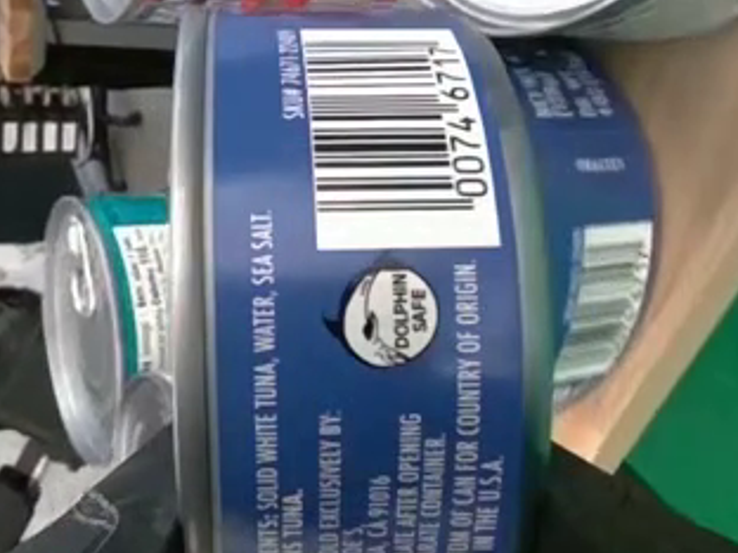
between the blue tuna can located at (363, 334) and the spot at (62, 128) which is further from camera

The spot at (62, 128).

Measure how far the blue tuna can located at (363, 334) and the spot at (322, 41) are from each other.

3.4cm.

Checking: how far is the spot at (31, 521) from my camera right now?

38.6cm.

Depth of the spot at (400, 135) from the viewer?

7.6cm.

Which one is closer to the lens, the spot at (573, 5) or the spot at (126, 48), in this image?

The spot at (573, 5).

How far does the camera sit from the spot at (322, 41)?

8.3cm.

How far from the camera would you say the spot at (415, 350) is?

7.0cm.

